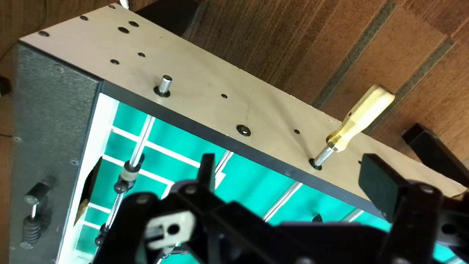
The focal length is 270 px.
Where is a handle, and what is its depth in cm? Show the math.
Location: (376, 99)
Edge pixels: (330, 147), (385, 90)
Span in the image = sqrt((385 - 330)**2 + (147 - 90)**2) = 79 px
True span ~ 11.7 cm
Depth = focal length * true span / span in the image = 270 * 11.7 / 79 = 40.0 cm
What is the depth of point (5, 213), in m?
1.684
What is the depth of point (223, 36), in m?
1.176
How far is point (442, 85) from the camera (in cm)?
123.9
